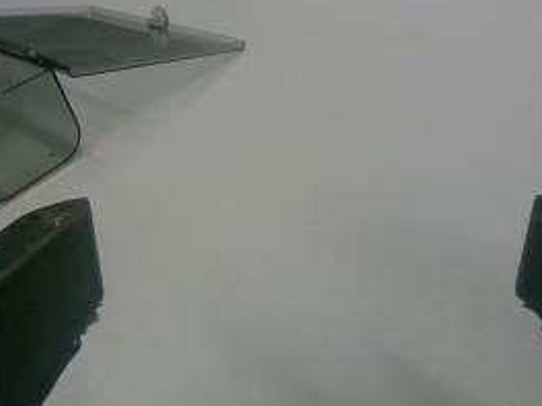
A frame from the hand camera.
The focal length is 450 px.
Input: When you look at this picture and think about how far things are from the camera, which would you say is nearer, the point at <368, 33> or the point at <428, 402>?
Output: It's the point at <428, 402>.
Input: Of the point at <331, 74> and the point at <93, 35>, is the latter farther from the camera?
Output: Yes.
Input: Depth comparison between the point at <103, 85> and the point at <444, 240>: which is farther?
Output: The point at <103, 85> is deeper.
